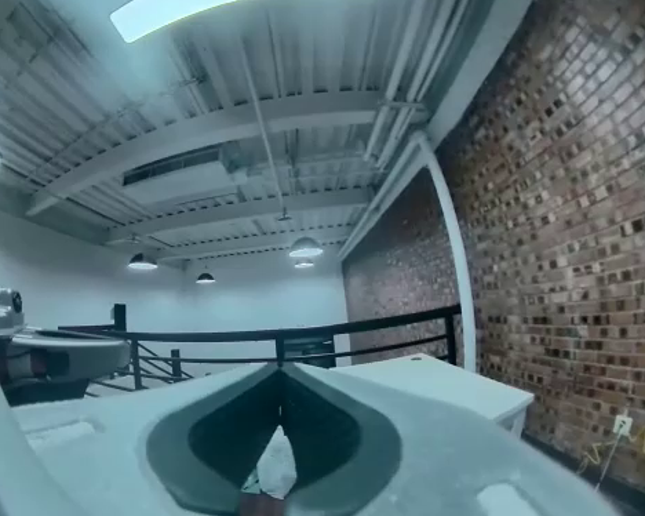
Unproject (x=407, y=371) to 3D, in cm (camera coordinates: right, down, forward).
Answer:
(45.5, 57.9, 99.6)

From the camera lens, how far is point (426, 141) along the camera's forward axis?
1748mm

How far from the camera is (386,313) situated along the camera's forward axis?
358.7cm

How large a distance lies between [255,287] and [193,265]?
1.784m

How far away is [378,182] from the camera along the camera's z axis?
355.7 cm

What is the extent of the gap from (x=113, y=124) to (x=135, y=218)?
8.253 feet

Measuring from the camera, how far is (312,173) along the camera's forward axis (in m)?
2.963

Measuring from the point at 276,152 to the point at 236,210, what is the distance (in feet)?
4.725

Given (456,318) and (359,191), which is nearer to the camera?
(456,318)

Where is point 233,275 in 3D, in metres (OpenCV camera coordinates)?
(-2.275, 0.454, 5.002)

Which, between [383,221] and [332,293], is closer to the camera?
[383,221]

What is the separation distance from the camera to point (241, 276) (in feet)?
16.527

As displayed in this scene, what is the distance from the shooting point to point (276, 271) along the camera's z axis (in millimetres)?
5195

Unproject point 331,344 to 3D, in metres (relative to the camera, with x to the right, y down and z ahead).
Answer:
(0.375, 3.015, 7.074)

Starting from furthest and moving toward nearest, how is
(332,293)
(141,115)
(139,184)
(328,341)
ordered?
(328,341) > (332,293) > (139,184) > (141,115)

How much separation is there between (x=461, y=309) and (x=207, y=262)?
528.7 cm

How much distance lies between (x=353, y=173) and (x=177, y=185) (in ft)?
8.043

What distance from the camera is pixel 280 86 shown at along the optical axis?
1.536m

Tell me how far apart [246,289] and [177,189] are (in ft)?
10.935

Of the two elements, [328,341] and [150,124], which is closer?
[150,124]

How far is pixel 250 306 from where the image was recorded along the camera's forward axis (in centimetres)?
494.0

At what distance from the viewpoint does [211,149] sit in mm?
1937

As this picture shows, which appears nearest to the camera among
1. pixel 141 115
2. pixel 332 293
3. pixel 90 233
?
pixel 141 115
